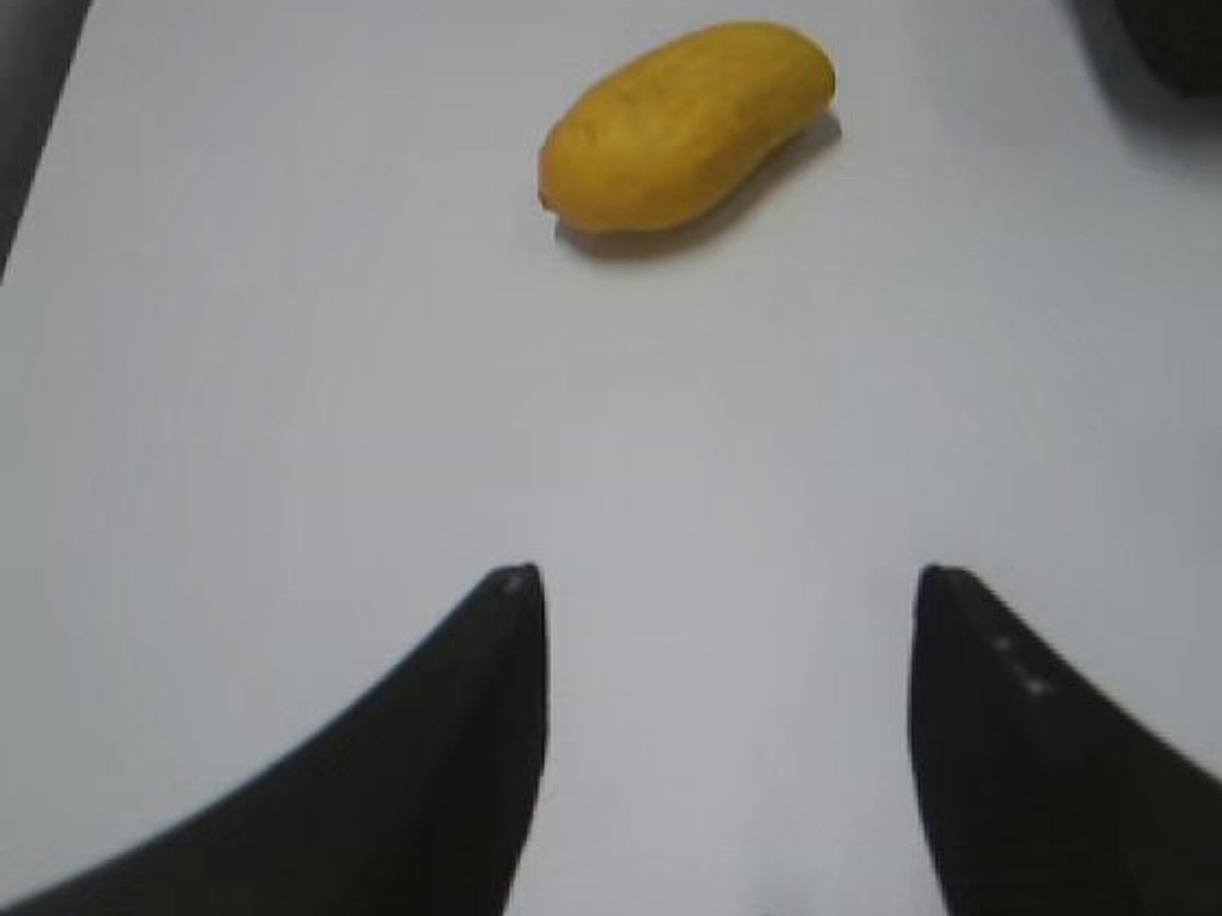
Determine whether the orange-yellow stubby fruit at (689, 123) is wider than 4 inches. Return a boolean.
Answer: False
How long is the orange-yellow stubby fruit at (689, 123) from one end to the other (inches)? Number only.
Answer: 4.2
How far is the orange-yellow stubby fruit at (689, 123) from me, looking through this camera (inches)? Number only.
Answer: 14.1
